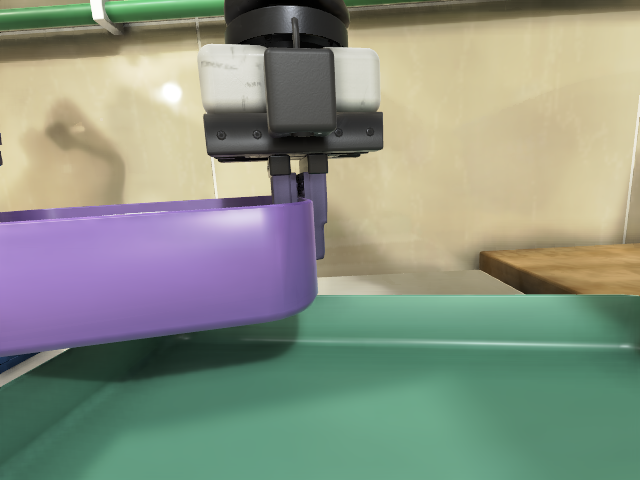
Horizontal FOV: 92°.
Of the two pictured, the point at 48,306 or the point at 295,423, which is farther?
the point at 295,423

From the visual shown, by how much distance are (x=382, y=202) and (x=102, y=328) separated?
1.284 feet

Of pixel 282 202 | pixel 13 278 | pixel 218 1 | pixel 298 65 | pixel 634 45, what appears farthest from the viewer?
pixel 634 45

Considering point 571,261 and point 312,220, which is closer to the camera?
point 312,220

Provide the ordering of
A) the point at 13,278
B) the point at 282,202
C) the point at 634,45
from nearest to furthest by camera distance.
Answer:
the point at 13,278
the point at 282,202
the point at 634,45

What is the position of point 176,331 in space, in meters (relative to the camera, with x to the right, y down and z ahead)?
(-0.056, 0.036, 0.122)

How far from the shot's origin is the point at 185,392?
0.18 m

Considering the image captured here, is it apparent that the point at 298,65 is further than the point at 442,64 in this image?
No

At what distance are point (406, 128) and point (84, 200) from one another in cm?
48.3

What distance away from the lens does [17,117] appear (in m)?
0.44

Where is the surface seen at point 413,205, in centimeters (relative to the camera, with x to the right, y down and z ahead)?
(13.7, -5.1, 45.5)

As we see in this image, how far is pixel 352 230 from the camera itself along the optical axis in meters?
0.46

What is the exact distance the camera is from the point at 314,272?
0.464 ft

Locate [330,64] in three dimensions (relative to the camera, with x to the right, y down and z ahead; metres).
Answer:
(0.005, -0.079, 0.140)

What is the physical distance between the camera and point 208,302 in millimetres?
121

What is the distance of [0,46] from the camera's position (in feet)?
1.40

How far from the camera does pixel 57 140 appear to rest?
0.45 meters

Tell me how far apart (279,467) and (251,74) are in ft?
0.59

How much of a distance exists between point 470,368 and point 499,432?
0.05 meters

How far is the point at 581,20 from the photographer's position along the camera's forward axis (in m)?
0.41

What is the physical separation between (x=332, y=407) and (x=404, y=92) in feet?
1.34

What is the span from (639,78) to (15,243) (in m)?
0.66

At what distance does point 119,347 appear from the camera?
19.7 cm
